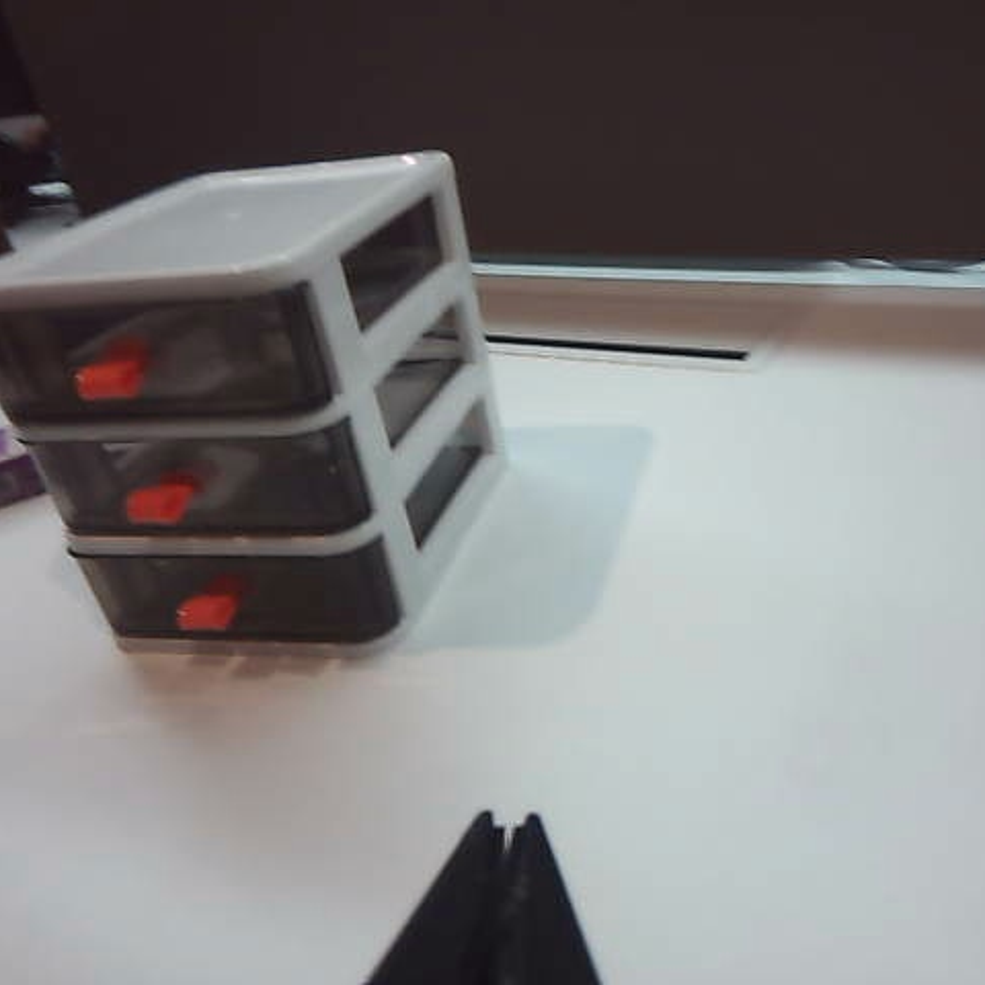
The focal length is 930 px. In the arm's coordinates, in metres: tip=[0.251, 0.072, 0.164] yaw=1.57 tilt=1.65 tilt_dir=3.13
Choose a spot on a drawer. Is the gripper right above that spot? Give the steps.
Drawer: pixel (216, 409)
Spot straight below the gripper: below the picture
Gap right in the picture ≈ -0.128 m
Gap up in the picture ≈ 0.219 m
Picture right, in the arm's axes = (cos(yaw), sin(yaw)) = (cos(1.57), sin(1.57)) = (0.001, 1.000)
Picture up, in the arm's axes = (-sin(yaw), cos(yaw)) = (-1.000, 0.001)
Move = gap right × picture right + gap up × picture up = -0.128 × (0.001, 1.000) + 0.219 × (-1.000, 0.001) = (-0.219, -0.128) m
Goal = tip + move = (0.251, 0.072) + (-0.219, -0.128) = (0.032, -0.056) m
Distance to move = √((-0.219)² + (-0.128)²) = 0.254 m
Lined up (within 0.02 m)? 0.254 ≥ 0.02, so no
